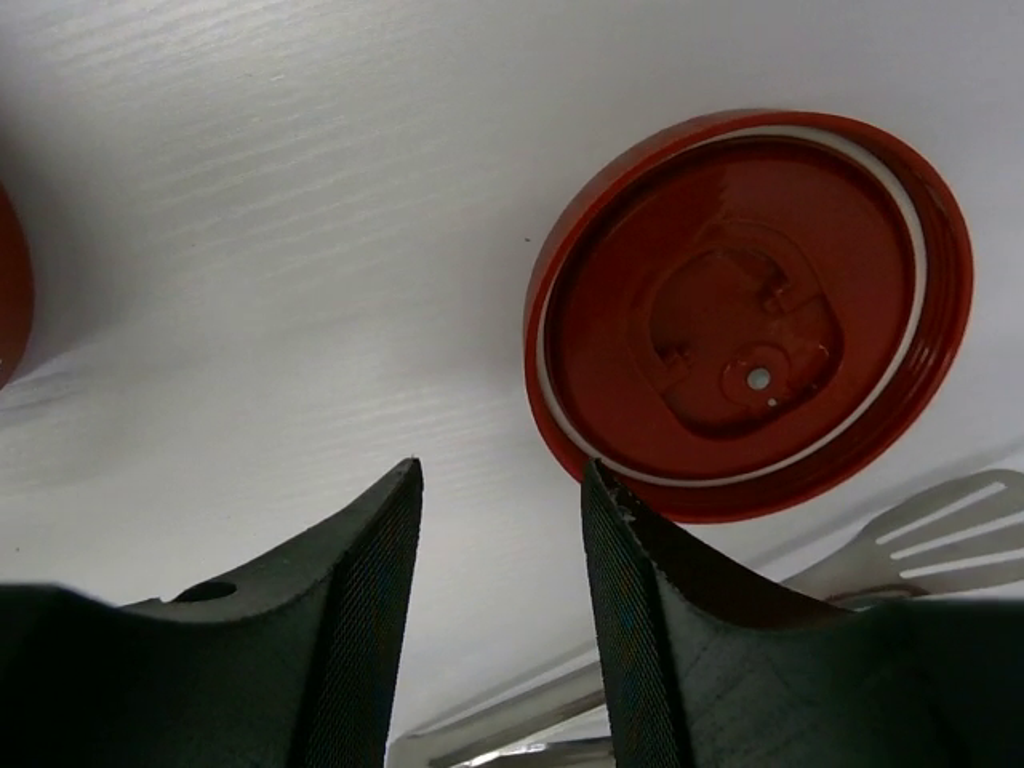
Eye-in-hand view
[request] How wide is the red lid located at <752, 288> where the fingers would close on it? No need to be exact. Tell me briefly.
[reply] About 0.12 meters, judging by the image.
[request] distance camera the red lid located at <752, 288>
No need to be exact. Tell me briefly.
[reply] About 0.17 meters.
